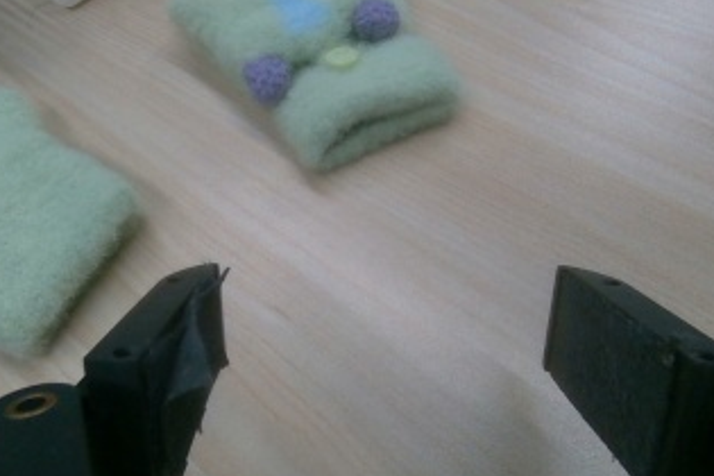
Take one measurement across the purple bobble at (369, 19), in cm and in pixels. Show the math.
Actual size ≈ 1.6 cm
Endpoints: (352, 19), (397, 19)
Apparent size = 397 − 352 = 45 px
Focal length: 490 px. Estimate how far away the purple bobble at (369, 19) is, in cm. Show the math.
Depth = focal length × actual size ÷ apparent size = 490 × 1.6 ÷ 45 = 17.4 cm
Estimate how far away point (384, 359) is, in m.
0.130
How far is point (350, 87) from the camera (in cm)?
15.4
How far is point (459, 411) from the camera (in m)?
0.121
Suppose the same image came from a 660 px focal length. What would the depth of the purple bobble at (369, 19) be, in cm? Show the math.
Depth = focal length × actual size ÷ apparent size = 660 × 1.6 ÷ 45 = 23.5 cm
